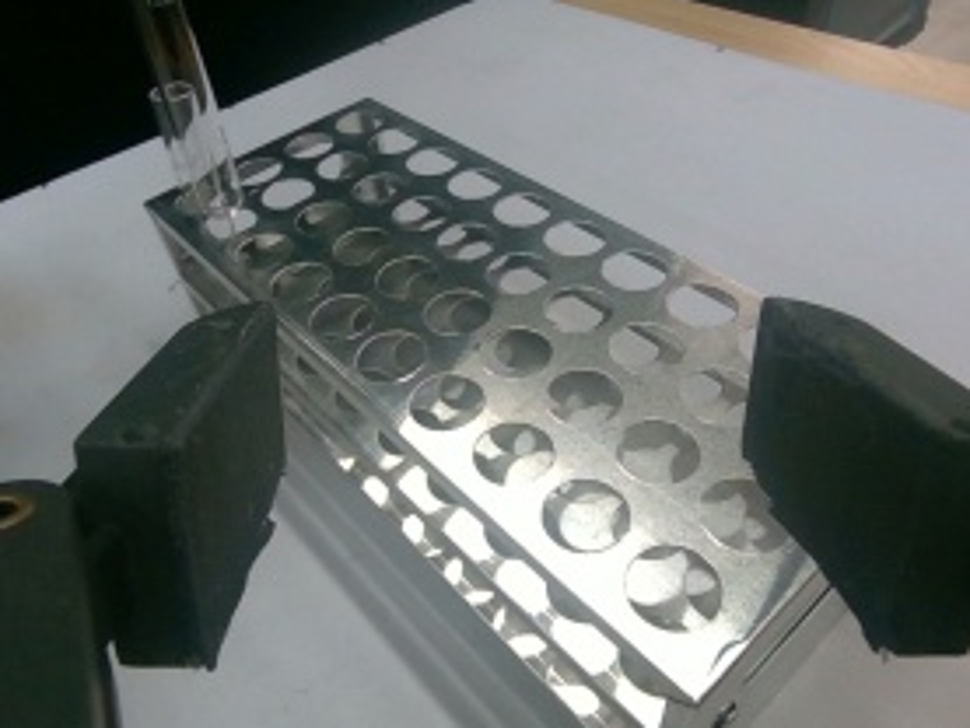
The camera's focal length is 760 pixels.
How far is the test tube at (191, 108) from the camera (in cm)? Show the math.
Physical span ≈ 1.8 cm
Edge pixels: (159, 118), (216, 102)
Span in the image = √((216 - 159)² + (118 - 102)²) = 59 px
Distance from the camera = focal length · physical span / span in the image = 760 · 1.8 / 59 = 23.2 cm
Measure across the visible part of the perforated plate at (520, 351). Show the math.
Physical span ≈ 10.4 cm
Edge pixels: (392, 489), (628, 231)
Span in the image = √((628 - 392)² + (489 - 231)²) = 350 px
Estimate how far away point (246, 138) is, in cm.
46.2
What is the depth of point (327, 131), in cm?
29.6
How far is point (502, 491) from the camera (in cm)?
16.8
